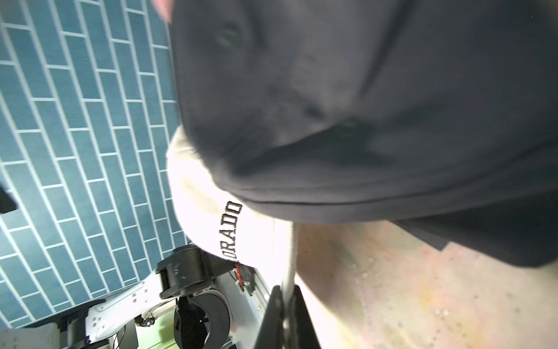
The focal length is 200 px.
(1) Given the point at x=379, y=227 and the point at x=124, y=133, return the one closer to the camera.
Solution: point at x=379, y=227
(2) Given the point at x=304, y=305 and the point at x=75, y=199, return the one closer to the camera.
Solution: point at x=304, y=305
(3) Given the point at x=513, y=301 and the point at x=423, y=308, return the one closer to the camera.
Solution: point at x=513, y=301
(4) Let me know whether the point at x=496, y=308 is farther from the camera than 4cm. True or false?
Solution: true
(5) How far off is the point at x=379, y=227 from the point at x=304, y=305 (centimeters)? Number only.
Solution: 9
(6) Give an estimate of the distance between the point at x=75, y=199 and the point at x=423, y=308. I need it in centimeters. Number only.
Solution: 76
